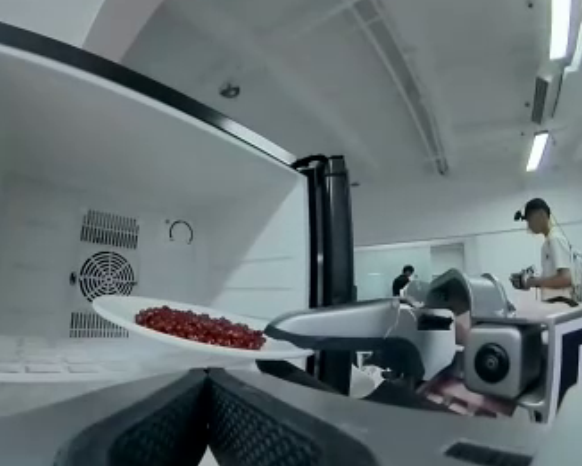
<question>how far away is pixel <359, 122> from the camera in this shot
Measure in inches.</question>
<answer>155.2 inches</answer>
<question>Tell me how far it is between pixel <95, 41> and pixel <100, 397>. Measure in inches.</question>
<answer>58.9 inches</answer>
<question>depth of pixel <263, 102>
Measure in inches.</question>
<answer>132.3 inches</answer>
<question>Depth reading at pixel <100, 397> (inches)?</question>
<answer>2.5 inches</answer>
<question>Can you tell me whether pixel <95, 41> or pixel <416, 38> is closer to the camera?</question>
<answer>pixel <95, 41></answer>
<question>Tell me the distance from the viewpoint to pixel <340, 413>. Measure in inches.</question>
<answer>2.9 inches</answer>
